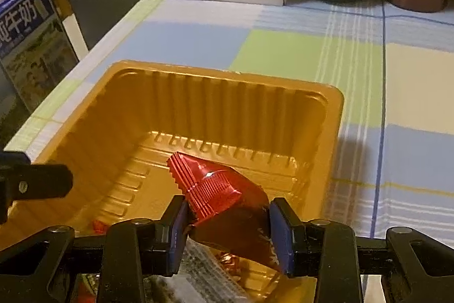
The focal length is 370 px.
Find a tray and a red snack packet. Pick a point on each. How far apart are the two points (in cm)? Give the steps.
Tray: pixel (273, 128), depth: about 31.4 cm
Red snack packet: pixel (231, 207), depth: about 12.6 cm
Offset across the image: about 4.2 cm
Depth offset = 31.4 - 12.6 = 18.8 cm
Total distance = sqrt(offset across the image^2 + depth offset^2) = sqrt(4.2^2 + 18.8^2) = 19.3 cm
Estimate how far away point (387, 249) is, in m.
0.081
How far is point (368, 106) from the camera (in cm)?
35.6
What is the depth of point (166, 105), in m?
0.341
